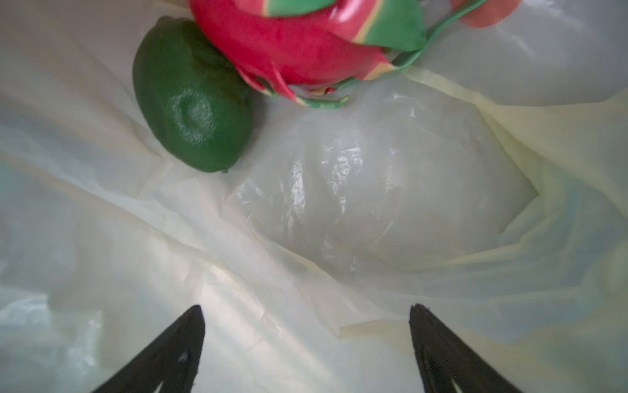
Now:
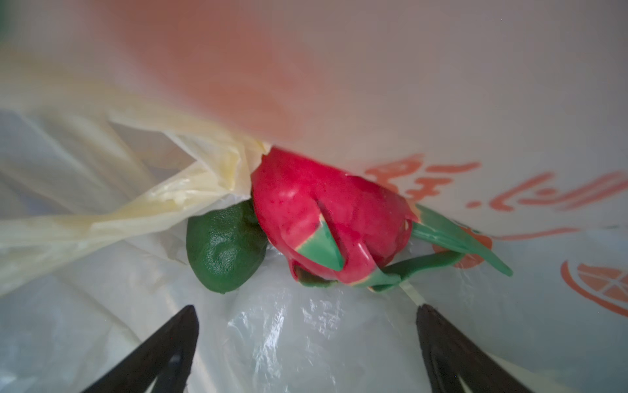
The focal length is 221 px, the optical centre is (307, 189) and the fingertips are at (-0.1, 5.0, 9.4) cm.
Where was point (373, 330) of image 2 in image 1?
[404, 149]
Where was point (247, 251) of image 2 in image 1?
[222, 99]
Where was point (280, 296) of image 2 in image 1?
[290, 148]
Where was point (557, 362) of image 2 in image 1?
out of view
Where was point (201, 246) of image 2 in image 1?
[163, 113]
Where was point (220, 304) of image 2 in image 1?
[224, 187]
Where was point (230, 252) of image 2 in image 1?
[201, 106]
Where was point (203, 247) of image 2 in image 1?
[165, 114]
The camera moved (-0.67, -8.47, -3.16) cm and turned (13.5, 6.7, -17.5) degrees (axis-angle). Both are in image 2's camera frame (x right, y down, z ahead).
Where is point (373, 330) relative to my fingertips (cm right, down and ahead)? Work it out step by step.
Match in image 1: (404, 149)
Lens distortion: small, but non-square pixels can throw off triangulation
Depth by eye ≈ 19.1 cm
Right of the camera ≈ 5.7 cm
Down from the camera ≈ 11.4 cm
Offset = (right, down, depth) - fingertips = (5.7, 11.4, 19.1) - (-0.1, 5.0, 9.4) = (5.8, 6.4, 9.7) cm
Between the fingers? no
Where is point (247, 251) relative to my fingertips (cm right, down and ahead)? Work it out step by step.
Match in image 1: (222, 99)
Lens distortion: small
Without the rotation = (222, 99) rotated by (-13.5, -6.7, 17.5) degrees = (222, 128)
Parallax in y = 128 - 251 = -123 px
Pixels from centre = 128 - 189 = -61 px
Depth = (focal length · move down - pixels from centre · move ahead) / parallax = (221 · (-8.47) - (-61) · (-3.16)) / (-123) = (-1871.87 - 192.76) / (-123) = -2064.63 / (-123) = 16.8 cm
Right of the camera ≈ -4.5 cm
Down from the camera ≈ 4.4 cm
Offset = (right, down, depth) - fingertips = (-4.5, 4.4, 16.8) - (-0.1, 5.0, 9.4) = (-4.4, -0.6, 7.4) cm
Between the fingers? no
